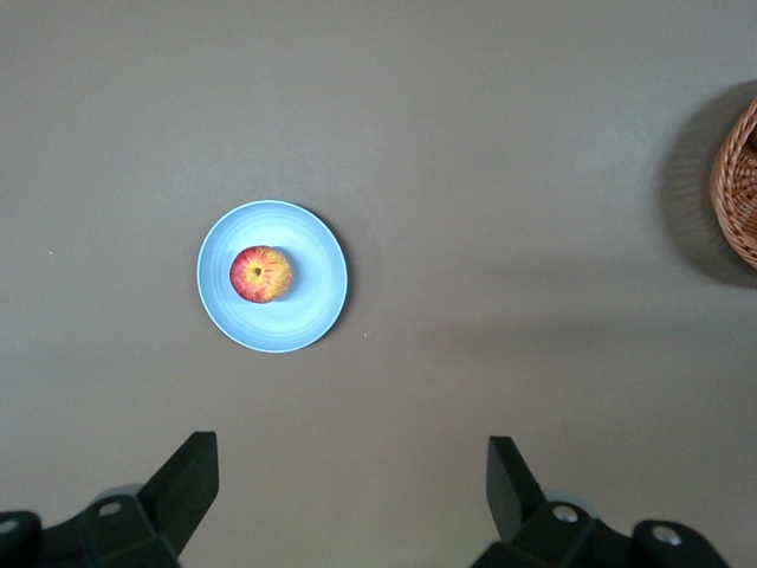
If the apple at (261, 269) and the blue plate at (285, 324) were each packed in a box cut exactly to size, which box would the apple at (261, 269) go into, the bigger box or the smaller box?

The smaller box

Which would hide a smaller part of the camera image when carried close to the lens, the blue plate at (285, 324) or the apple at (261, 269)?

The apple

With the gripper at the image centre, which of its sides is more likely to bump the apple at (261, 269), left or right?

Left

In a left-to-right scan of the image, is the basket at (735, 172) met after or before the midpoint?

After

